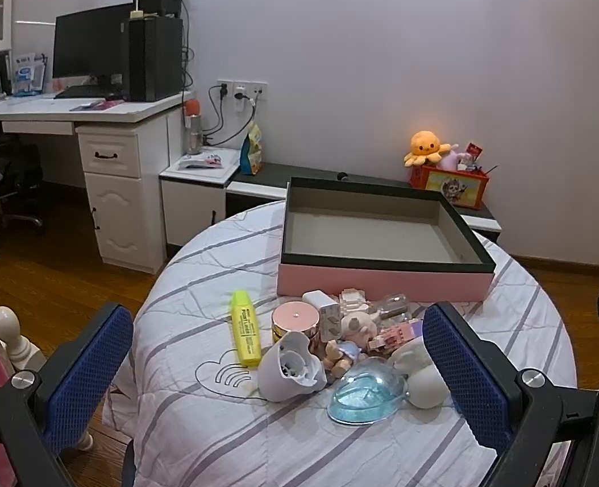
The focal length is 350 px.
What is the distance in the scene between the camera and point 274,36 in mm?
1375

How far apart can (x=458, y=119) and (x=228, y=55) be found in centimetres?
113.3

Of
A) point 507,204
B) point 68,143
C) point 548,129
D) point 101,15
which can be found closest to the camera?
point 101,15

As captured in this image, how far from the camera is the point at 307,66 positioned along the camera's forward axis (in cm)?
143.3

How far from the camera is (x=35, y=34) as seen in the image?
1429 millimetres

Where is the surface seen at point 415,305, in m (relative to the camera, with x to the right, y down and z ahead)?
(0.147, 0.080, 0.426)

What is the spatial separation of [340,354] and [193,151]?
146.1 cm

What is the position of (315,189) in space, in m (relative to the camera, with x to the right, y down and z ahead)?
(0.028, -0.092, 0.594)

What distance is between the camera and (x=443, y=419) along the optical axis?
0.282 meters

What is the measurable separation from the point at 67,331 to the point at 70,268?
423mm

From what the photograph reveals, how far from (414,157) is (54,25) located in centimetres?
216.0

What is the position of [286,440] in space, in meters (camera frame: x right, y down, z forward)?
(-0.008, 0.164, 0.258)

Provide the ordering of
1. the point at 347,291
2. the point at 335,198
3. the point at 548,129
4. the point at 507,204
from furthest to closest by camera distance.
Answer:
the point at 507,204 → the point at 548,129 → the point at 335,198 → the point at 347,291

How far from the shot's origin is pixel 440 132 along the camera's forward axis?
59.31 inches

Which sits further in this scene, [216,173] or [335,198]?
[216,173]

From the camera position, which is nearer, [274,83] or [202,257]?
[202,257]

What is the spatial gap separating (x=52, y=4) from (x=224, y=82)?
1.289m

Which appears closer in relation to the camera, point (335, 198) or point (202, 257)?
point (202, 257)

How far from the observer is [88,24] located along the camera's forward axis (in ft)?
4.077

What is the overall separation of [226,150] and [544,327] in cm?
152.6

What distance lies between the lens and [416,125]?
1507 mm

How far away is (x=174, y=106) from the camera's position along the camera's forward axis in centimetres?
139.2

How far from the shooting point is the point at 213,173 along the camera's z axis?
1.412 meters
